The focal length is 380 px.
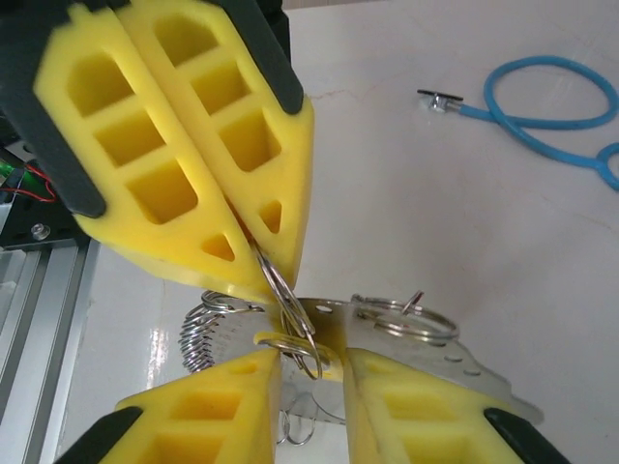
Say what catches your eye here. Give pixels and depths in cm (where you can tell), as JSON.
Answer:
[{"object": "small brass-yellow key", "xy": [290, 339], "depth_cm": 9.4}, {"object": "blue stethoscope", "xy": [553, 124], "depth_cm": 36.2}, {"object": "thin silver keyring", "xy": [280, 290]}]

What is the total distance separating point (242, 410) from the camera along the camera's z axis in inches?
2.52

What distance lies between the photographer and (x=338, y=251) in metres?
0.296

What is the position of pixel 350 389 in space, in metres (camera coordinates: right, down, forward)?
(0.009, 0.033, 0.080)

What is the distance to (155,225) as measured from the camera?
7.3 centimetres

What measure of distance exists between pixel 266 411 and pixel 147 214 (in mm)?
44

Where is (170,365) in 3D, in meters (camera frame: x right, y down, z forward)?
(-0.091, 0.089, 0.250)

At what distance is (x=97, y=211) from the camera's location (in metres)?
0.071

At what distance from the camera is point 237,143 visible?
8.1 centimetres

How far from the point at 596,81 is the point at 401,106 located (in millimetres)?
213

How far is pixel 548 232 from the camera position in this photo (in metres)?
0.299

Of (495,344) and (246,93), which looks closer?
(246,93)

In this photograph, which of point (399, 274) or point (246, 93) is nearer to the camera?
point (246, 93)

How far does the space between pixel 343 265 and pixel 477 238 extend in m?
0.109

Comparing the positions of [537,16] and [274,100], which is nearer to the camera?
[274,100]

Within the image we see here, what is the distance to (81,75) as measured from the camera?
72mm

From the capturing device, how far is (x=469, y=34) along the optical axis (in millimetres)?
468
